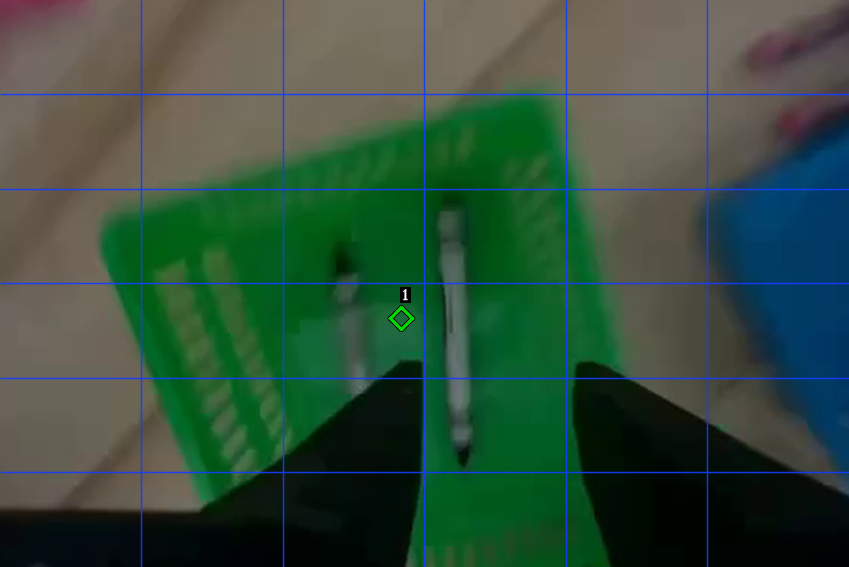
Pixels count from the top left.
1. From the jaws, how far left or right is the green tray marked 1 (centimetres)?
left: 2.6 cm
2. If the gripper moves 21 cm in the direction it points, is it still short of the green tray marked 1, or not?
no
